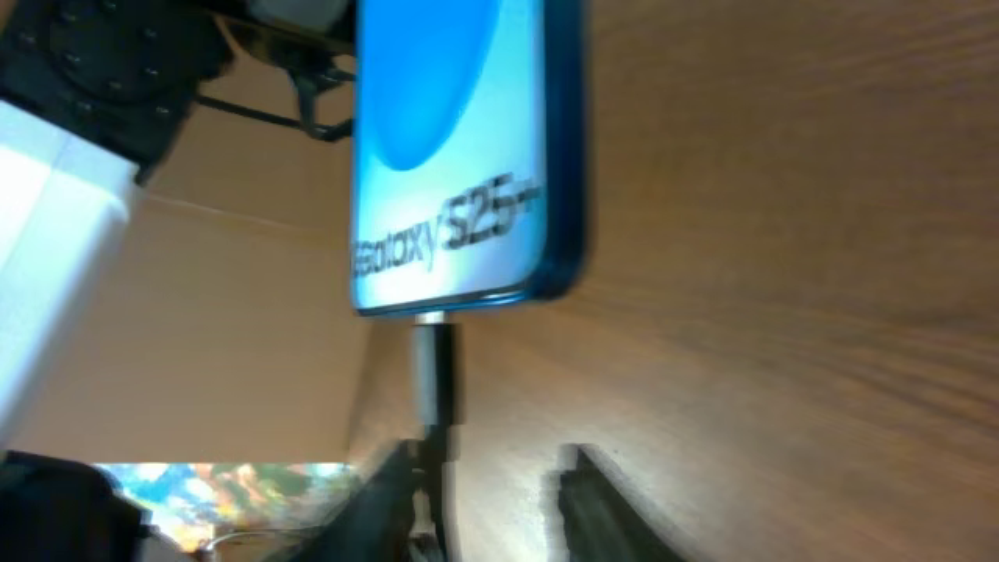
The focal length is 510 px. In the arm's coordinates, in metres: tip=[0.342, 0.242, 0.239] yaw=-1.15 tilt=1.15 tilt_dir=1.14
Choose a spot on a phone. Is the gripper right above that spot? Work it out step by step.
Phone: pixel (470, 131)
Spot straight below the gripper: (957, 460)
Gap right in the picture ≈ 0.026 m, ignoring height (the point only appears left of the landing spot because of the viewpoint)
Gap up in the picture ≈ 0.049 m
Picture right, in the arm's axes = (cos(yaw), sin(yaw)) = (cos(-1.15), sin(-1.15)) = (0.408, -0.913)
Picture up, in the arm's axes = (-sin(yaw), cos(yaw)) = (0.913, 0.408)
Move = gap right × picture right + gap up × picture up = 0.026 × (0.408, -0.913) + 0.049 × (0.913, 0.408) = (0.055, -0.004) m
Target = tip + move = (0.342, 0.242) + (0.055, -0.004) = (0.397, 0.238) m
Distance to move = √(0.055² + (-0.004)²) = 0.055 m
Lined up (within 0.02 m)? 0.055 ≥ 0.02, so no
